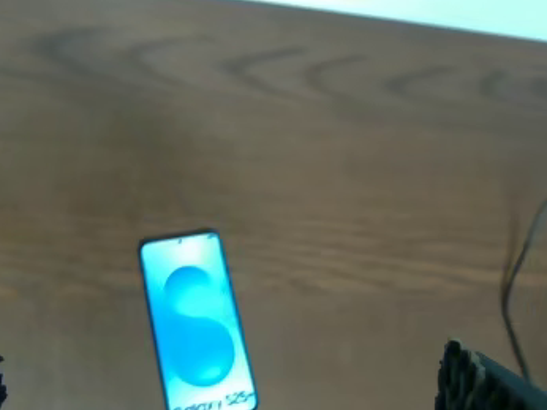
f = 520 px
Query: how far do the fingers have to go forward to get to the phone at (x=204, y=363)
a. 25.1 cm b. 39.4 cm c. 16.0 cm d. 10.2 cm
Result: a
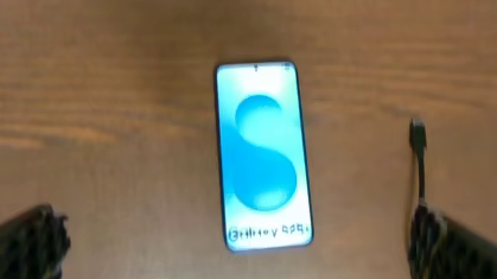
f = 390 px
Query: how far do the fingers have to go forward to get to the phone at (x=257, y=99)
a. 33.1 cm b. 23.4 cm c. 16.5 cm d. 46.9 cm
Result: b
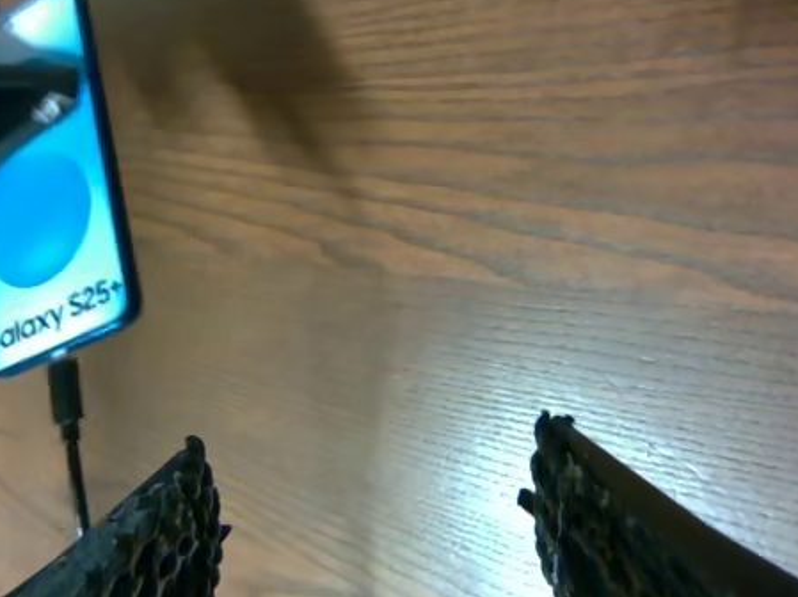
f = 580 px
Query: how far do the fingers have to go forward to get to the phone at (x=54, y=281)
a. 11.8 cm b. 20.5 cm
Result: a
